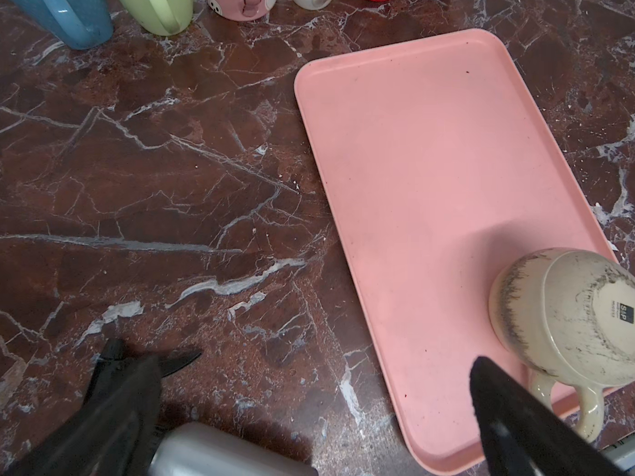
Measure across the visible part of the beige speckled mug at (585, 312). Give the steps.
Physical span ≈ 11.4 cm
Opposite edges: (529, 377), (624, 269)
Apparent span = √((624 − 529)² + (377 − 269)²) = 144 px
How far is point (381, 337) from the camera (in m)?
0.28
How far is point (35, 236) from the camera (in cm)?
27.2
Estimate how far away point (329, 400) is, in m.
0.26
